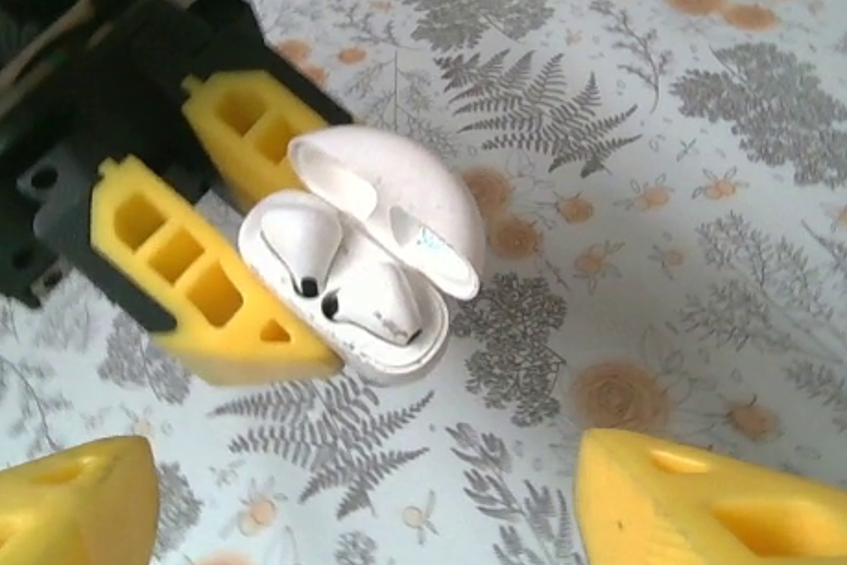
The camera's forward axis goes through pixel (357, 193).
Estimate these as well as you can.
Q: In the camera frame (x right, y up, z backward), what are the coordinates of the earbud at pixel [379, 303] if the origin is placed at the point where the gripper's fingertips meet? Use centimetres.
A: 0.3, 1.5, -4.2
